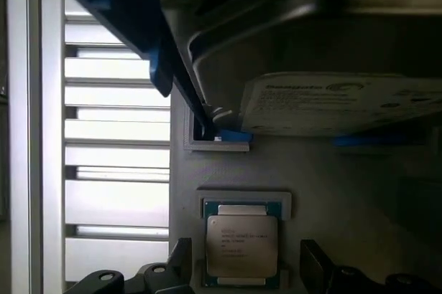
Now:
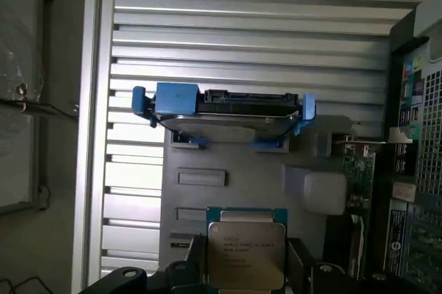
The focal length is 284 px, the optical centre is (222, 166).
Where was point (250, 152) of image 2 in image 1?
[334, 154]
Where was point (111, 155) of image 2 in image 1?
[75, 168]
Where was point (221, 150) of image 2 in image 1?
[280, 153]
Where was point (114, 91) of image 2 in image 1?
[74, 49]
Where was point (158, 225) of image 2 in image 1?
hidden
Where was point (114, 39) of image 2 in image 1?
out of view
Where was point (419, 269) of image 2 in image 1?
out of view
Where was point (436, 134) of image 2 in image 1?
out of view
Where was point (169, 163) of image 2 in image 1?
[183, 178]
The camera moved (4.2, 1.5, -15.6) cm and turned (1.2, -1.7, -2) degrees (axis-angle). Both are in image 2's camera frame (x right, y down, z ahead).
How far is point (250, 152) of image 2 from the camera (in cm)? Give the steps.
In image 1: (334, 154)
Lens distortion: small
Without the rotation = (334, 154) rotated by (-1.2, 1.7, 2) degrees = (344, 164)
Disparity in x = 344 - 250 = 94 px
Pixels from centre = 344 - 222 = 122 px
Depth = (focal length · move right - pixels from centre · move ahead) / disparity = (284 · 4.2 - 122 · (-15.6)) / 94 = (1192.8 - (-1903.2)) / 94 = 3096 / 94 = 32.9 cm
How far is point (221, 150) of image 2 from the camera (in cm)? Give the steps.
In image 1: (280, 153)
Lens distortion: small
Without the rotation = (280, 153) rotated by (-1.2, 1.7, 2) degrees = (289, 161)
Disparity in x = 289 - 221 = 68 px
Pixels from centre = 289 - 222 = 67 px
Depth = (focal length · move right - pixels from centre · move ahead) / disparity = (284 · 4.2 - 67 · (-15.6)) / 68 = (1192.8 - (-1045.2)) / 68 = 2238 / 68 = 32.9 cm
